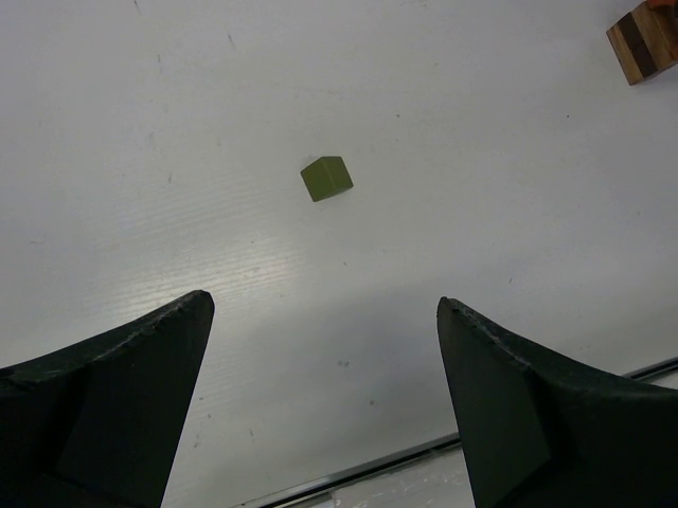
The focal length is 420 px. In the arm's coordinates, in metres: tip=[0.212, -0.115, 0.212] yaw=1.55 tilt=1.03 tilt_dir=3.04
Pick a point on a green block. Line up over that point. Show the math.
Green block: at (325, 177)
Where the gripper would land: (302, 312)
Gap right in the picture ≈ 0.017 m
Gap up in the picture ≈ 0.110 m
Picture right, in the arm's axes = (cos(yaw), sin(yaw)) = (cos(1.55), sin(1.55)) = (0.021, 1.000)
Picture up, in the arm's axes = (-sin(yaw), cos(yaw)) = (-1.000, 0.021)
Move = gap right × picture right + gap up × picture up = 0.017 × (0.021, 1.000) + 0.110 × (-1.000, 0.021) = (-0.110, 0.019) m
New position = tip + move = (0.212, -0.115) + (-0.110, 0.019) = (0.102, -0.096) m
Distance to move = √((-0.110)² + 0.019²) = 0.112 m
Already lined up (within 0.02 m)? 0.112 ≥ 0.02, so no
